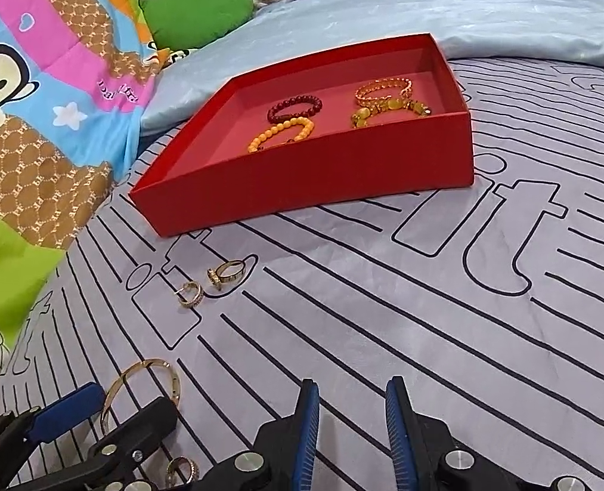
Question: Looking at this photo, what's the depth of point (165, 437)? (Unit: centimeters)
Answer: Close to 15.6 centimeters.

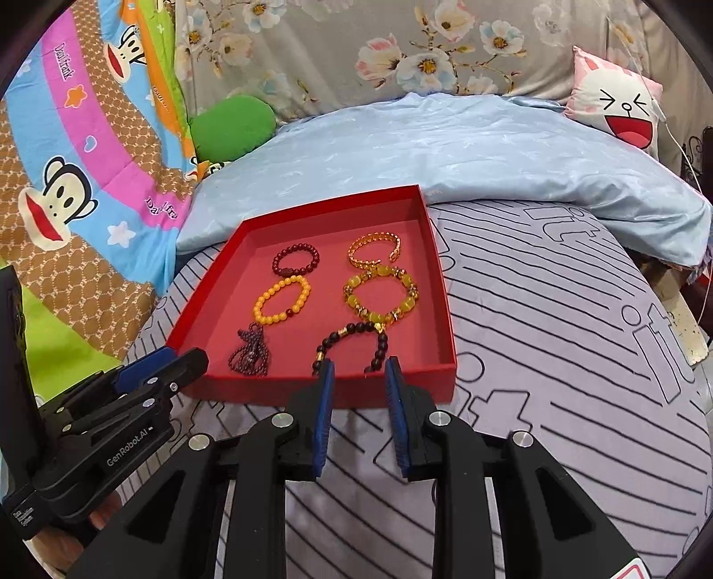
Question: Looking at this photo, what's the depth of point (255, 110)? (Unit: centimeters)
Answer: Close to 81.8 centimeters.

